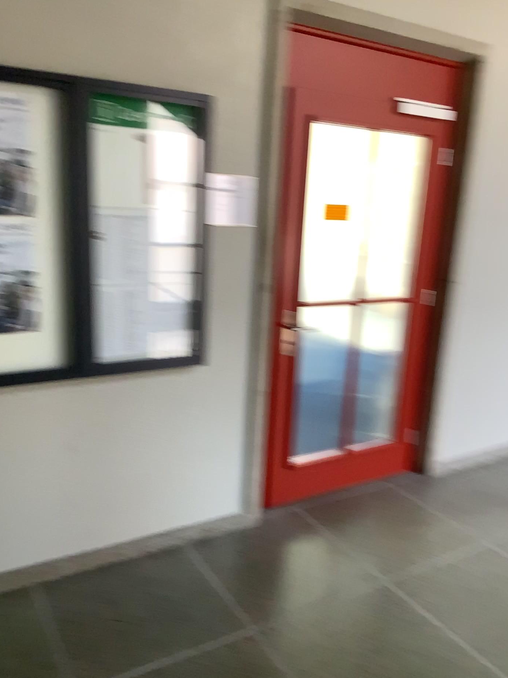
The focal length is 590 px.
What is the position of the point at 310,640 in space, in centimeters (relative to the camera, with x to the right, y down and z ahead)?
(21, 113, 221)

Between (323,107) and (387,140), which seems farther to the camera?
(387,140)

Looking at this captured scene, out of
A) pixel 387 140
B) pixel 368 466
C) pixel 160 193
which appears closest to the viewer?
pixel 160 193

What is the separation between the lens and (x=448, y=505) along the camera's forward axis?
10.8ft

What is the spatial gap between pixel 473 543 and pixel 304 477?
90cm

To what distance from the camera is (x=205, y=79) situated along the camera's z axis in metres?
2.43

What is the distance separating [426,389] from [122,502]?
6.60ft

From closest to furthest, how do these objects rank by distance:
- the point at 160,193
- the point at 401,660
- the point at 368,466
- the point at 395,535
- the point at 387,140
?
the point at 401,660, the point at 160,193, the point at 395,535, the point at 387,140, the point at 368,466

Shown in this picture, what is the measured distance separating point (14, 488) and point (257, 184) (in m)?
1.67

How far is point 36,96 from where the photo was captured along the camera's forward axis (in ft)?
6.69

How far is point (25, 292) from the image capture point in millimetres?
2212

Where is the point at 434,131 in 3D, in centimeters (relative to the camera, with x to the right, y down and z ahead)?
(99, -114, 322)

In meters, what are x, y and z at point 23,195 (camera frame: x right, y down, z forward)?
(-0.84, -0.52, 2.11)

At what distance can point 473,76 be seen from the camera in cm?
318

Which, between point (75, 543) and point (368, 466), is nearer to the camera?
point (75, 543)

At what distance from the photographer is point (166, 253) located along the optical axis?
249cm

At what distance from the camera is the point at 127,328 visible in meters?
2.46

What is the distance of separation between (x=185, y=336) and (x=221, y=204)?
0.62m

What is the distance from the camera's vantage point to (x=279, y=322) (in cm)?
283

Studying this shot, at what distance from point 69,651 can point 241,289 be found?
5.33ft

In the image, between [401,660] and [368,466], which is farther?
[368,466]

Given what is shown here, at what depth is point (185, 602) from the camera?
2381mm

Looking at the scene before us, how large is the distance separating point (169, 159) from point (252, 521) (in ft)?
5.89
